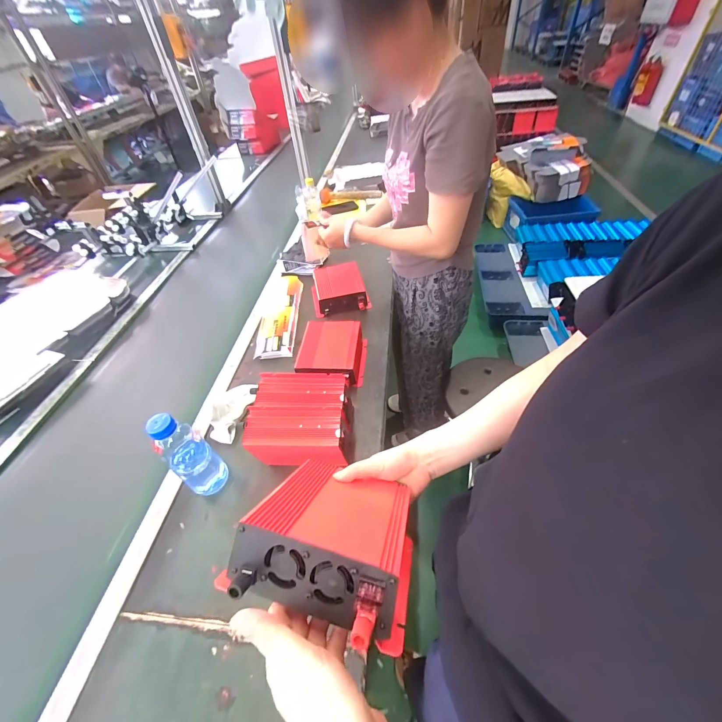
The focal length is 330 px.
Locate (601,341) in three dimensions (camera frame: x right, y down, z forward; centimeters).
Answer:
(16.4, -1.3, 22.7)

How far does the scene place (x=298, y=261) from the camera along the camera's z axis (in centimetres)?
108.9

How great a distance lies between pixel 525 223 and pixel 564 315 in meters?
0.92

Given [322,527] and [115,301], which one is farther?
[115,301]

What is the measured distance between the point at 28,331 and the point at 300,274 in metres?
0.91

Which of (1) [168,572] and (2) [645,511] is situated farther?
(1) [168,572]

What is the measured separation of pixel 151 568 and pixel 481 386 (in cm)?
92.0

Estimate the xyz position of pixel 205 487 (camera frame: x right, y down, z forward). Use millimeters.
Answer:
(-291, 237, 622)

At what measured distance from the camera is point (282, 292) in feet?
3.44

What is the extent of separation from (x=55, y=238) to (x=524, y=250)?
9.379 ft

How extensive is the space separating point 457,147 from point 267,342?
0.60 metres

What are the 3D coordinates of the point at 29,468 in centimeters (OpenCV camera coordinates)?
(-79.6, 25.8, 80.0)

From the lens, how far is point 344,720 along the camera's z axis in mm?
197

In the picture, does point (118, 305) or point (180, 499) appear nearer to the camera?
point (180, 499)

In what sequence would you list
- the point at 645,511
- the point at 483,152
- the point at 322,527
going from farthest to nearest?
the point at 483,152 > the point at 322,527 > the point at 645,511

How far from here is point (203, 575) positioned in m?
0.55

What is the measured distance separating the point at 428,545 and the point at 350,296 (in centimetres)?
78.3

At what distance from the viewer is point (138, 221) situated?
1.35m

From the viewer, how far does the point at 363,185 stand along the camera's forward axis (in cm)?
134.1

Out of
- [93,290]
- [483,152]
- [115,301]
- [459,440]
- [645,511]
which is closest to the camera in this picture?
[645,511]

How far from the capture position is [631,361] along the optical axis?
0.20 m

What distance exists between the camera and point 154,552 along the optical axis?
57.7cm

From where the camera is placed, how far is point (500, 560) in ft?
0.78
